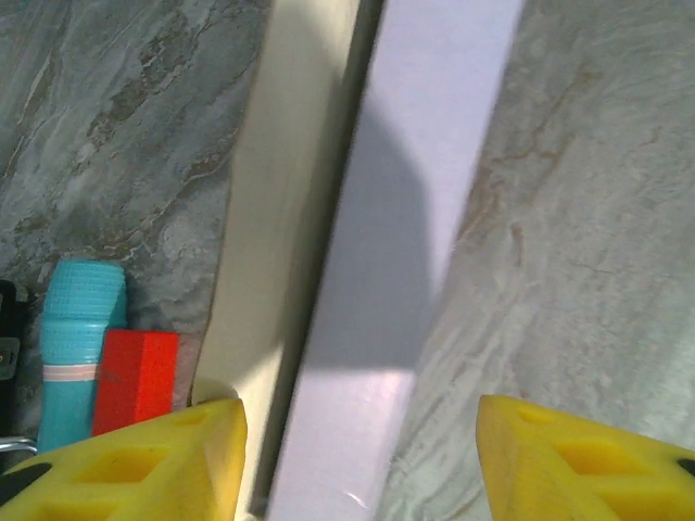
Would a person facing the camera need to reach to their right to get the teal cylinder at x=78, y=337?
yes

Scanning the image from left to right, would you reach the red block at x=136, y=380 before or after the gripper?
before

If I draw an arrow from the red block at x=136, y=380 to the gripper, does it point right or left?
right

